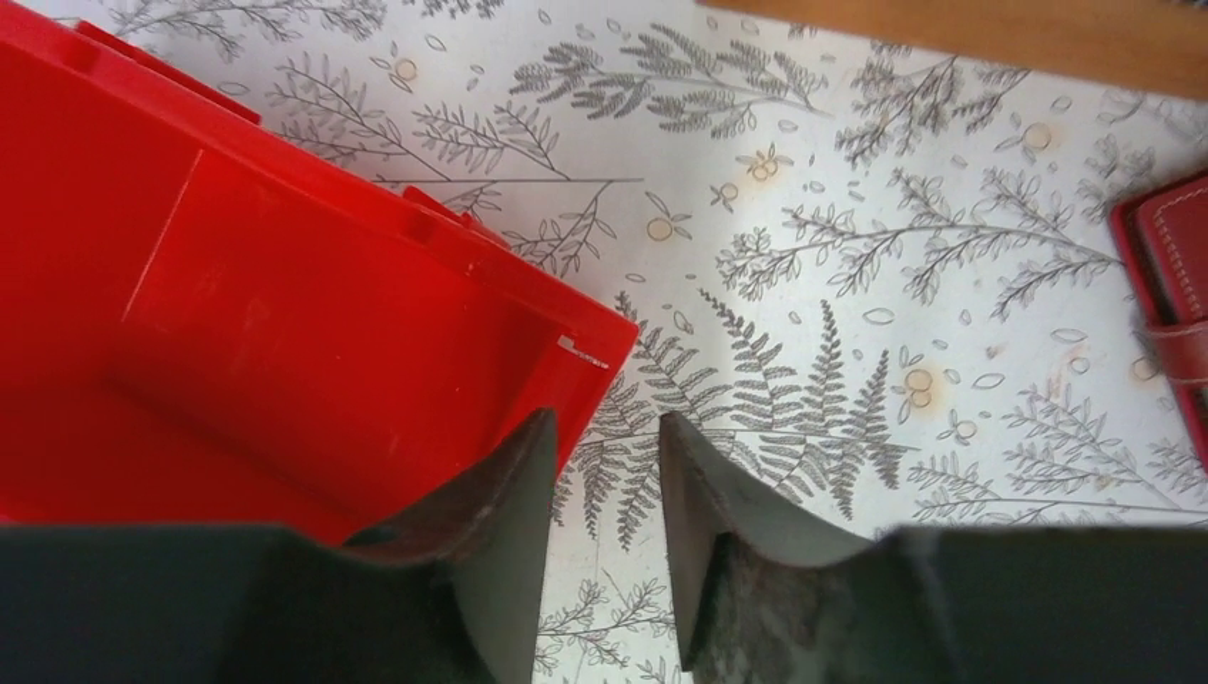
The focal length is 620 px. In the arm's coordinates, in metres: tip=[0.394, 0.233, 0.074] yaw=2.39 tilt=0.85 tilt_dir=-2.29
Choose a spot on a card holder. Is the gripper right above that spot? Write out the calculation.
Card holder: at (1171, 278)
Going straight down, the gripper lands at: (617, 396)
Gap right in the picture ≈ 0.180 m
Gap up in the picture ≈ 0.039 m
Picture right, in the arm's axes = (cos(yaw), sin(yaw)) = (cos(2.39), sin(2.39)) = (-0.731, 0.683)
Picture up, in the arm's axes = (-sin(yaw), cos(yaw)) = (-0.683, -0.731)
Move = gap right * picture right + gap up * picture up = 0.180 * (-0.731, 0.683) + 0.039 * (-0.683, -0.731) = (-0.158, 0.094) m
Goal = tip + move = (0.394, 0.233) + (-0.158, 0.094) = (0.236, 0.327) m
Length of the move = sqrt((-0.158)^2 + 0.094^2) = 0.184 m
Lined up (within 0.02 m)? 0.184 >= 0.02, so no
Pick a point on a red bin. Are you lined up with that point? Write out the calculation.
Red bin: at (257, 314)
Going straight down, the gripper lands at: (617, 396)
Gap right in the picture ≈ -0.130 m
Gap up in the picture ≈ 0.031 m
Picture right, in the arm's axes = (cos(yaw), sin(yaw)) = (cos(2.39), sin(2.39)) = (-0.731, 0.683)
Picture up, in the arm's axes = (-sin(yaw), cos(yaw)) = (-0.683, -0.731)
Move = gap right * picture right + gap up * picture up = -0.130 * (-0.731, 0.683) + 0.031 * (-0.683, -0.731) = (0.074, -0.111) m
Goal = tip + move = (0.394, 0.233) + (0.074, -0.111) = (0.468, 0.122) m
Length of the move = sqrt(0.074^2 + (-0.111)^2) = 0.133 m
Lined up (within 0.02 m)? 0.133 >= 0.02, so no
